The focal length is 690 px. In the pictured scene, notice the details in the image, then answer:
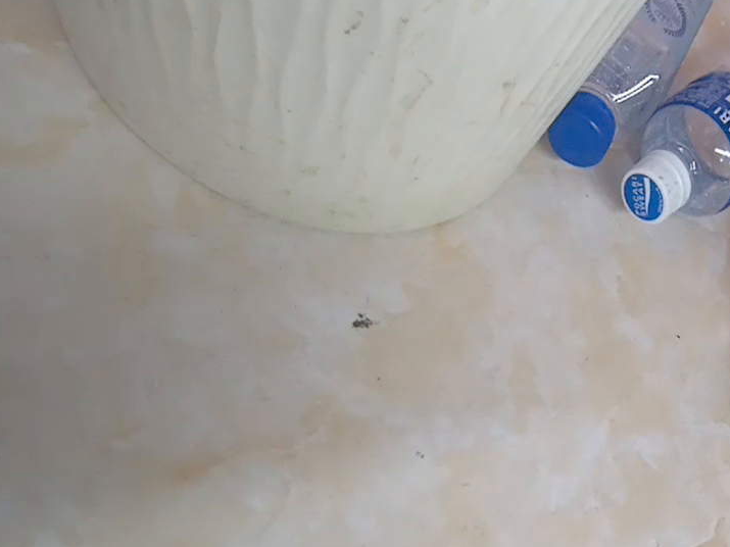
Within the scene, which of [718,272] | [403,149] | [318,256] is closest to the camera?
[403,149]

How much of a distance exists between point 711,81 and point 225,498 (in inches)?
11.80

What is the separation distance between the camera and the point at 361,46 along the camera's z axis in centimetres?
22.0

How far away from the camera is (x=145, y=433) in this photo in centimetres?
27.6

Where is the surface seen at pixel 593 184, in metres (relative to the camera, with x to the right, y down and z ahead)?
(0.126, -0.048, 0.370)

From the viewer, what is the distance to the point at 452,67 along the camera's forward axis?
226 mm

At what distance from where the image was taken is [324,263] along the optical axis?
319mm

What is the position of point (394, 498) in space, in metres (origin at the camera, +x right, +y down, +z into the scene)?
(0.012, 0.085, 0.279)

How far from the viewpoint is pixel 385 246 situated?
32.8 cm

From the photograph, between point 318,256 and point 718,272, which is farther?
point 718,272

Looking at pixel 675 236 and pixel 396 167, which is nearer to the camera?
pixel 396 167

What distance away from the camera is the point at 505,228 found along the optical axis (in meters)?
0.346

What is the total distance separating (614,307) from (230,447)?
19.2 cm

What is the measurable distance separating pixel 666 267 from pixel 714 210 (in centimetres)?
3.9

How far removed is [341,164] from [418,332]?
77 mm

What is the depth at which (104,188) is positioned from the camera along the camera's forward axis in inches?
12.38

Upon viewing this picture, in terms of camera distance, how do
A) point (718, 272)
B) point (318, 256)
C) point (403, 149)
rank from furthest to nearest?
point (718, 272), point (318, 256), point (403, 149)

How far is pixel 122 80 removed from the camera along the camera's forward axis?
298 millimetres

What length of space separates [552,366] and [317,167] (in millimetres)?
134

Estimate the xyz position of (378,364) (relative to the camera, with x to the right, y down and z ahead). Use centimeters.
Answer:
(0.7, 3.7, 30.2)

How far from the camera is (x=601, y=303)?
1.112ft

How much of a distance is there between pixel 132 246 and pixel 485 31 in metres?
0.164

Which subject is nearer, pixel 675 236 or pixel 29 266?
pixel 29 266
